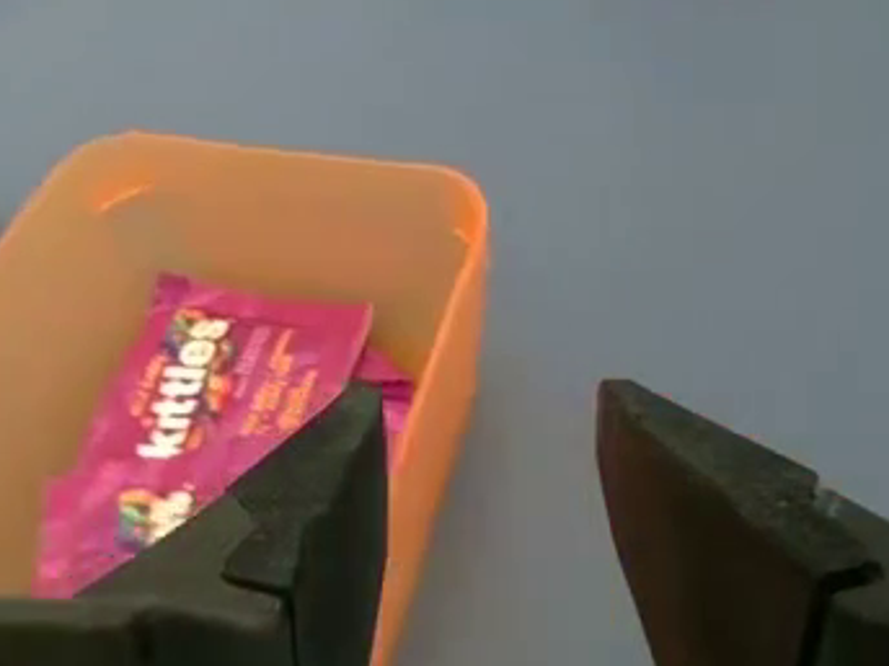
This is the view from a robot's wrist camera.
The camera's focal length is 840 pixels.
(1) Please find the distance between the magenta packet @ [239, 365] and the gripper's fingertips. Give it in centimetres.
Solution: About 15.6 centimetres straight-line.
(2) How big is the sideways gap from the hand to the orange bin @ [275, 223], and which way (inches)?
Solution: I'd say 2.0 inches left.
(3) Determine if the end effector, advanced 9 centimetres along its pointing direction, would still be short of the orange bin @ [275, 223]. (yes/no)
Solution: yes
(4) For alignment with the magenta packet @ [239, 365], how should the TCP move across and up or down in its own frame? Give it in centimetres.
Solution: It's 6.2 centimetres left and 5.3 centimetres down.
